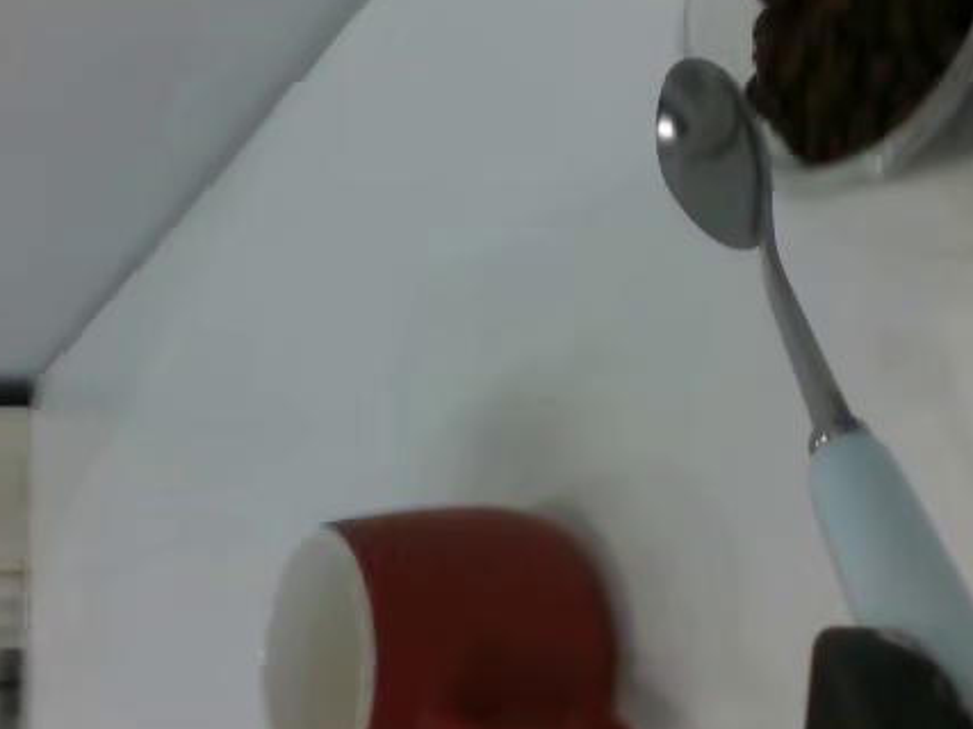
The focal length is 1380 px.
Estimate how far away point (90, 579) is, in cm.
89.0
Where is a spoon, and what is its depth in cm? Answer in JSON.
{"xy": [901, 586], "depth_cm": 13.0}
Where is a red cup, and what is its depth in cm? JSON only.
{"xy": [440, 643], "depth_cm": 38.6}
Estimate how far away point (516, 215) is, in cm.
49.8
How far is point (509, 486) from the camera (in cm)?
48.6
